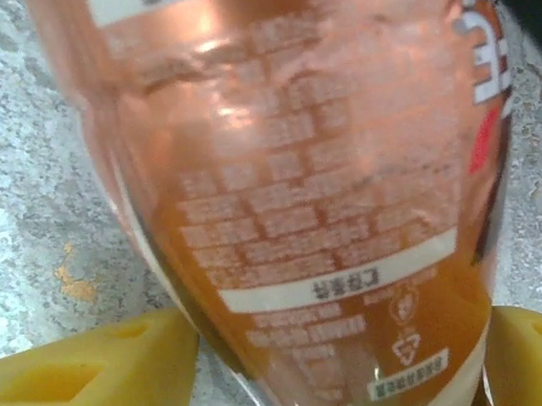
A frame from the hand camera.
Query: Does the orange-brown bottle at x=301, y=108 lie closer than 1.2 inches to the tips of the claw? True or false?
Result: False.
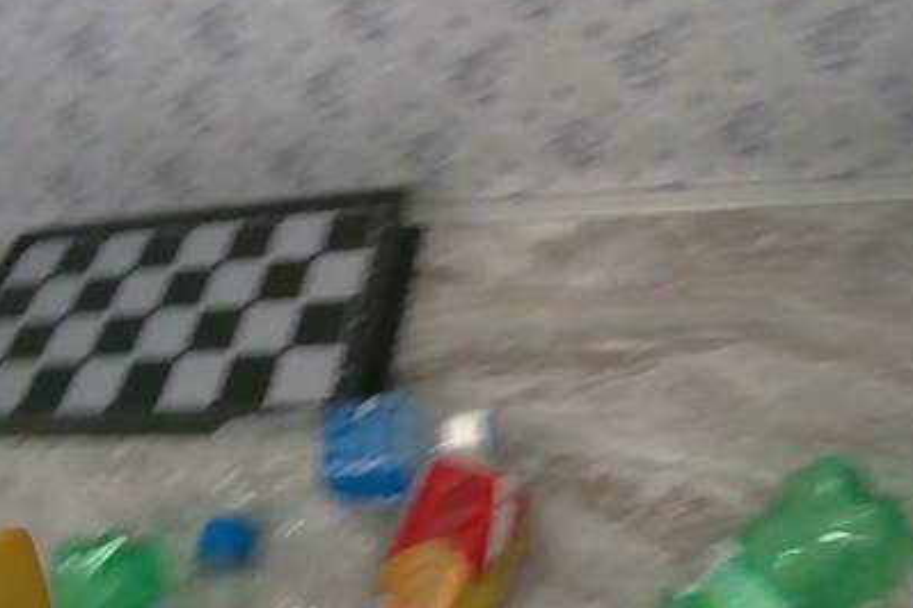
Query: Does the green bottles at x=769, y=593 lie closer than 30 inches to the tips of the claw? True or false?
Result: True.
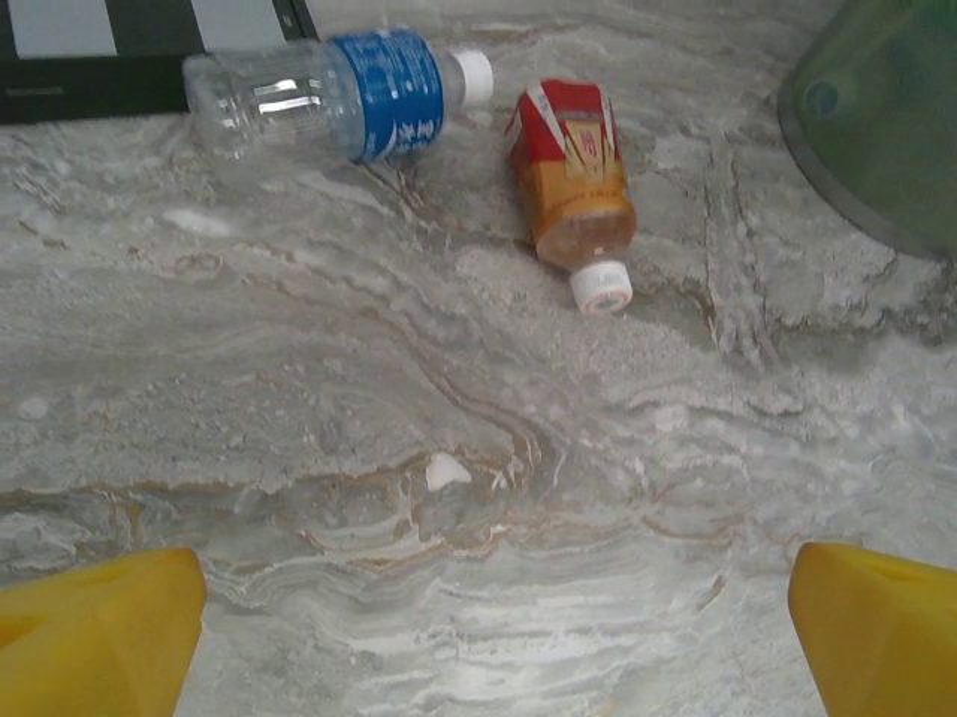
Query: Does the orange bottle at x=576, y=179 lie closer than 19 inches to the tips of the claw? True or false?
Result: True.
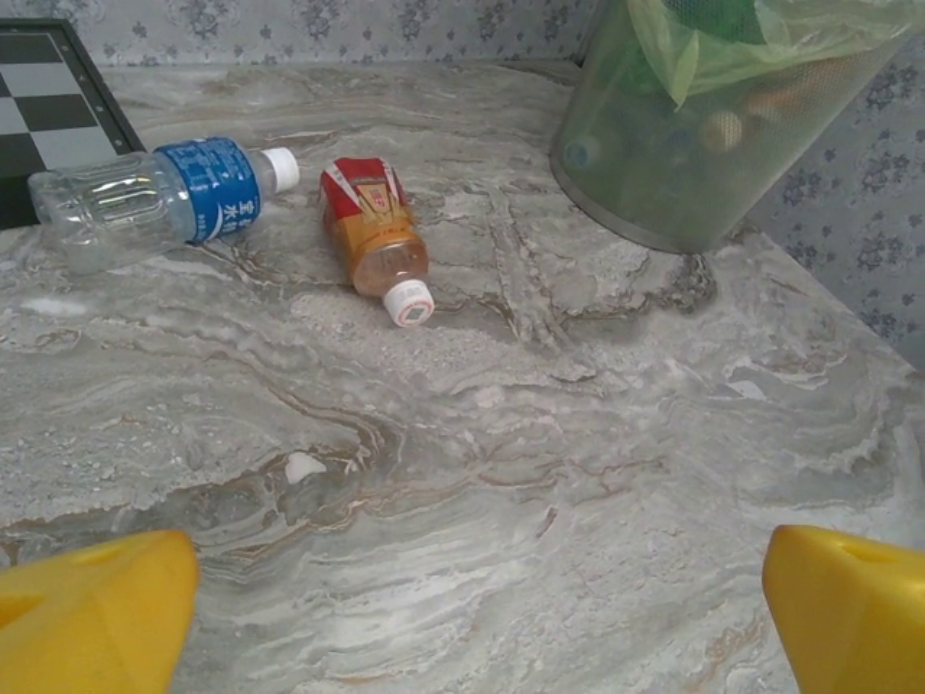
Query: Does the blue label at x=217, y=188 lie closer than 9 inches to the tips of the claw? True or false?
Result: False.
